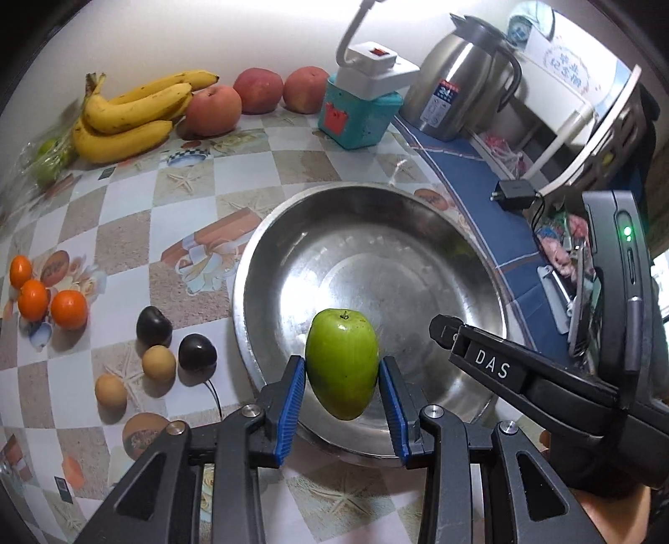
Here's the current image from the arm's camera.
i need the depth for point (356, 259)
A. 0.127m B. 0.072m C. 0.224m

C

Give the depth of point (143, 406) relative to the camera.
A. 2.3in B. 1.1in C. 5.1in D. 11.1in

C

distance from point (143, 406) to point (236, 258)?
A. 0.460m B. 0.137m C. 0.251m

B

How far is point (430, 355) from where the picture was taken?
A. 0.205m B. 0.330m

A

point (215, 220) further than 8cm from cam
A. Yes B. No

A

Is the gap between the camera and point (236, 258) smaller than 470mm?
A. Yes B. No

A

